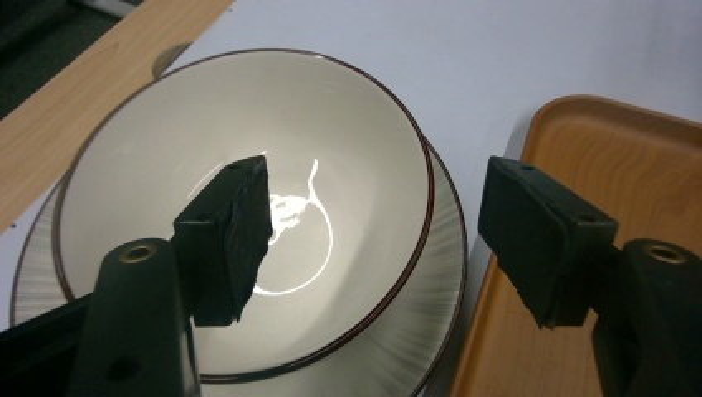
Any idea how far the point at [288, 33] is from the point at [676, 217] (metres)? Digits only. 0.254
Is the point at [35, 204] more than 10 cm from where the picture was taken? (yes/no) yes
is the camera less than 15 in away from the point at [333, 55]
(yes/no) yes
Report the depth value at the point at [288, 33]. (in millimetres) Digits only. 257
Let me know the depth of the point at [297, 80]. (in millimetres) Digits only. 188
